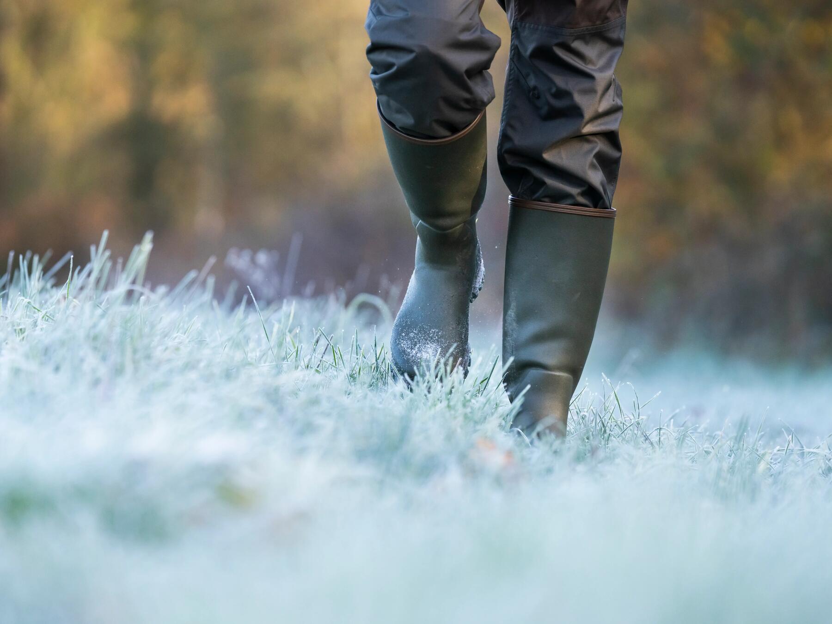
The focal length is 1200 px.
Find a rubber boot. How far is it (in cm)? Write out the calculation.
Pixel: (439, 243)
Opposite edges: (434, 363), (444, 138)
Span in pixels = √((444 − 434)² + (363 − 138)²) = 225 px
Physical span ≈ 33.0 cm
Depth = focal length × physical span ÷ span in pixels = 1200 × 33.0 ÷ 225 = 176.0 cm
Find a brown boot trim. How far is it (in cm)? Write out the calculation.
Pixel: (561, 208)
Opposite edges: (508, 201), (615, 215)
Span in pixels = √((615 − 508)² + (215 − 201)²) = 108 px
Physical span ≈ 15.1 cm
Depth = focal length × physical span ÷ span in pixels = 1200 × 15.1 ÷ 108 = 167.8 cm
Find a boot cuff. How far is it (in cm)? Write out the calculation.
Pixel: (430, 141)
Opposite edges: (381, 121), (475, 127)
Span in pixels = √((475 − 381)² + (127 − 121)²) = 94 px
Physical span ≈ 13.0 cm
Depth = focal length × physical span ÷ span in pixels = 1200 × 13.0 ÷ 94 = 166.0 cm
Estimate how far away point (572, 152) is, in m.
1.672
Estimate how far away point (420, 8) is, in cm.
155.8
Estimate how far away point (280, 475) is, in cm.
122.7
